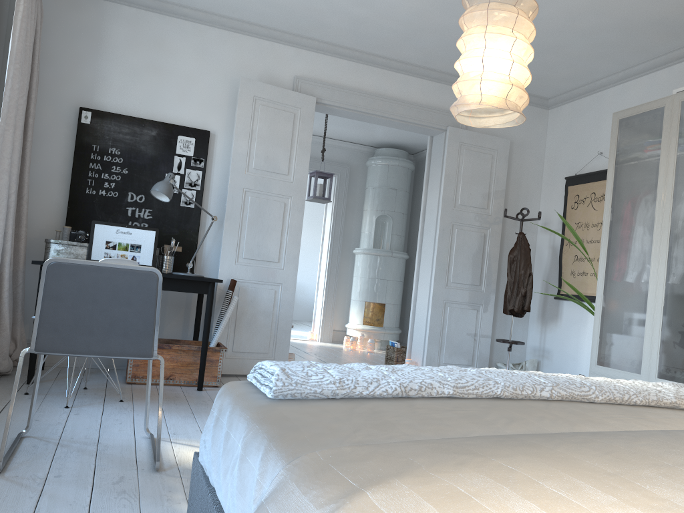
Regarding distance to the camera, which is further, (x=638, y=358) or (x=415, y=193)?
(x=415, y=193)

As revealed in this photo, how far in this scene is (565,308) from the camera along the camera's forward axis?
535 centimetres

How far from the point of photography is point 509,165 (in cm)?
571

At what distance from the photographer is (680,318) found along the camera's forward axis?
545cm

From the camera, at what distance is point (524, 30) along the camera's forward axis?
249cm

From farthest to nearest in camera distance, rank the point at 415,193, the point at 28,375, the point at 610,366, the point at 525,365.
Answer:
the point at 415,193 > the point at 610,366 > the point at 525,365 > the point at 28,375

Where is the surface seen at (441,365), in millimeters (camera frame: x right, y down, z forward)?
(900, 887, 5376)

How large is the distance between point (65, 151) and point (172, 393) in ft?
6.52

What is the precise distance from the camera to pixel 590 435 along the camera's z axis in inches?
38.2

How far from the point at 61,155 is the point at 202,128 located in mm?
1059

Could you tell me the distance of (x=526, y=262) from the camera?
17.1 ft

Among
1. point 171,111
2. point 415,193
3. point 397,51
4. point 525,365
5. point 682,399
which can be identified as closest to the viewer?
point 682,399

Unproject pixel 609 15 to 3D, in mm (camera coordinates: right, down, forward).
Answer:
(1819, -1711, 4027)

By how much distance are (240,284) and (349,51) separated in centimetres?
219

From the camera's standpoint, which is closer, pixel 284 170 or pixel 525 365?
pixel 284 170

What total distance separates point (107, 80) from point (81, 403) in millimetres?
2472

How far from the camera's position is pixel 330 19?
14.8 ft

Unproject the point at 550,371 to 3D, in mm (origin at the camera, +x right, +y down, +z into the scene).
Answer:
(1915, 957, 5433)

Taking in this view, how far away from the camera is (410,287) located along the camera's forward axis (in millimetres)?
8455

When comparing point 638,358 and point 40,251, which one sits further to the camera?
point 638,358

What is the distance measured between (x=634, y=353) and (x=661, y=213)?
2.67 m

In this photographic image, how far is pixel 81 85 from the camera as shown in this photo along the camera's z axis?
173 inches

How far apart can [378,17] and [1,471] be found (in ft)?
12.3
